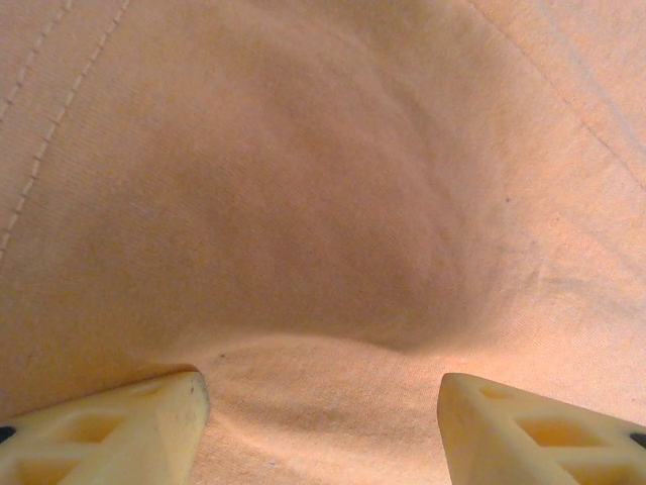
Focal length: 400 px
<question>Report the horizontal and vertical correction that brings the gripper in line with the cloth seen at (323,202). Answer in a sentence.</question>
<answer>In its own frame, the gripper should go toward the cloth seen at (323,202) by 1 mm right and 40 mm up.</answer>
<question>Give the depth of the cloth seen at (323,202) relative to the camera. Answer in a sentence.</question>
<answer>The distance from the camera to the cloth seen at (323,202) comes out to 93 mm.</answer>
